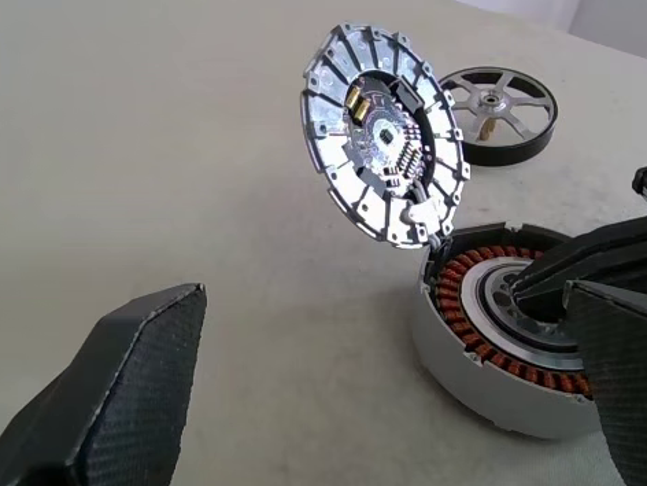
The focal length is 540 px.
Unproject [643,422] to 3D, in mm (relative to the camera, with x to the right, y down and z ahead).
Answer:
(46, 26, 77)

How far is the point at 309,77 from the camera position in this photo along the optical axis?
17.4cm

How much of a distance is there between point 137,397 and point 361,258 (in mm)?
178

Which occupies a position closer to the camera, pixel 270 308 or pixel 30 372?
pixel 30 372

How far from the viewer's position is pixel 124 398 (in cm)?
6.7

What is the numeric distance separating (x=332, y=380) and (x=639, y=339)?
0.405 feet

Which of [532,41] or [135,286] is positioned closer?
[135,286]

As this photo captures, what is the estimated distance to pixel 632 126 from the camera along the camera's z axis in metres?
0.392

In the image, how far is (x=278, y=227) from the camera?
25.5cm

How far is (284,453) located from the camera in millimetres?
166

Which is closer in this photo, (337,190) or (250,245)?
(337,190)

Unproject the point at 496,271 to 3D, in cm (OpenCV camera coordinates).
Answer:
(6.5, 1.1, 20.3)

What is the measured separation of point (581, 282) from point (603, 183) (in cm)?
25.8

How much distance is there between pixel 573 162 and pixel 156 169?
0.822 ft

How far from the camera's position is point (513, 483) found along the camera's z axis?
166 millimetres

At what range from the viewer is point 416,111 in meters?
0.210

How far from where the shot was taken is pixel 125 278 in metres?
0.216

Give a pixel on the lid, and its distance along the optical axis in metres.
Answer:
(381,150), 0.196 metres
